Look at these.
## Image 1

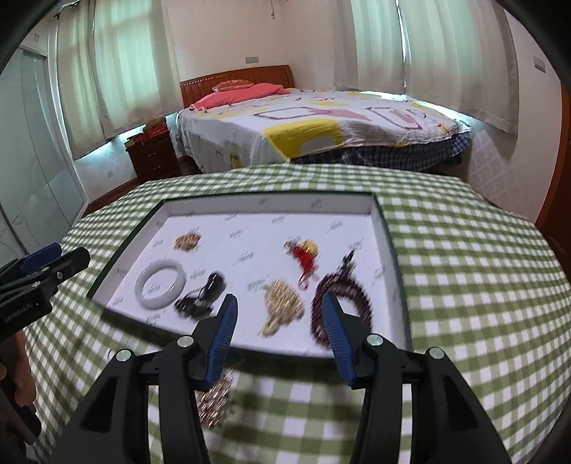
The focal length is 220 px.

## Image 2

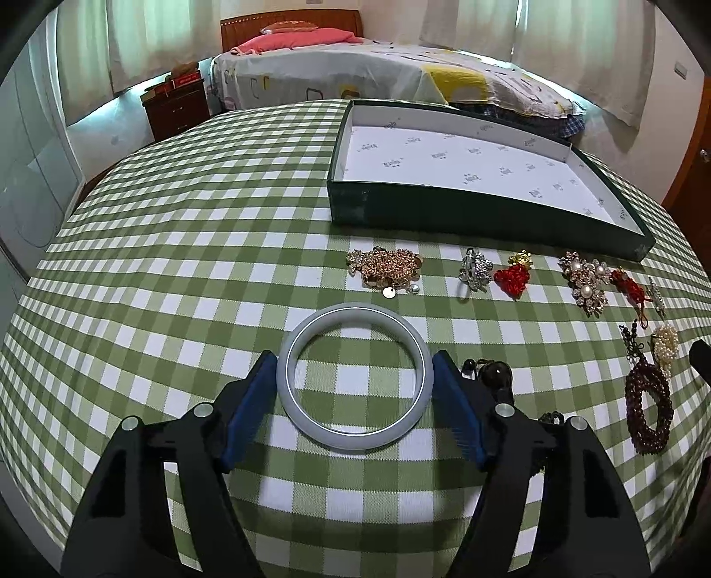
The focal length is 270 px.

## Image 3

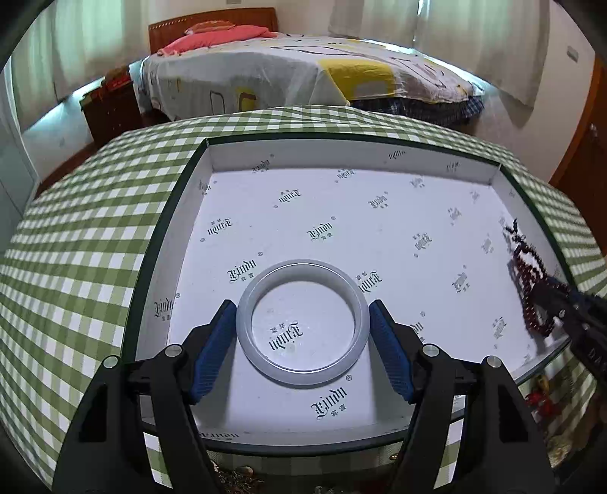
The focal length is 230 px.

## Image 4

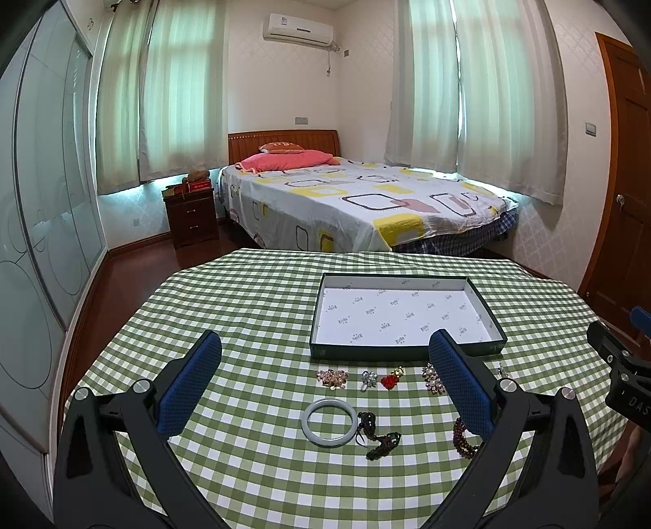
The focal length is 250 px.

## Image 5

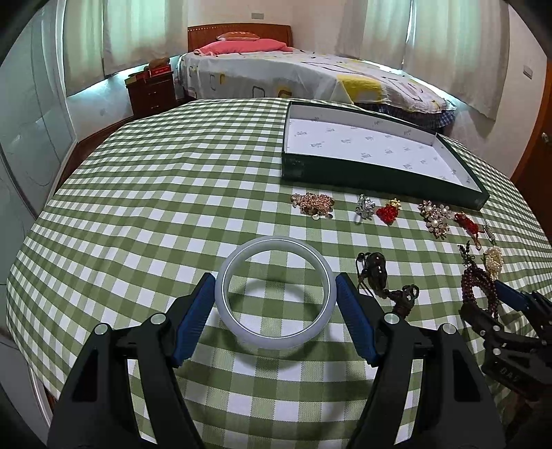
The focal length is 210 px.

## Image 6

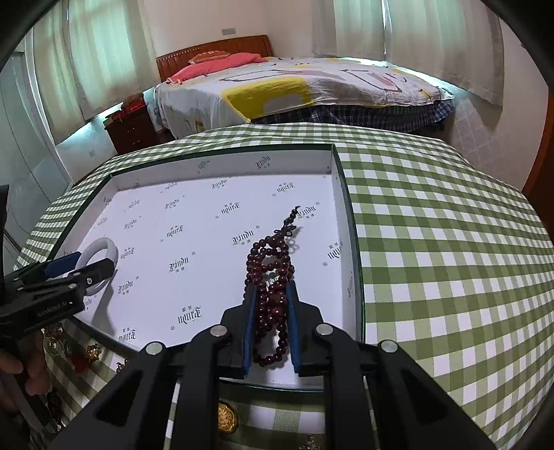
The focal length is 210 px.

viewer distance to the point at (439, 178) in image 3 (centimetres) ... 21.3
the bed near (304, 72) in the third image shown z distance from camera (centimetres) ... 33.0
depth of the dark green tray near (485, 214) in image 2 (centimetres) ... 16.2
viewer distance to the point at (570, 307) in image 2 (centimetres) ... 14.3
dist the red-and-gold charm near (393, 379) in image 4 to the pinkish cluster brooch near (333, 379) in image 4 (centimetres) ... 8.5
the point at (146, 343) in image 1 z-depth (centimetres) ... 17.6
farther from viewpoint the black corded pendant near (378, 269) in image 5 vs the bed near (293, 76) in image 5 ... bed
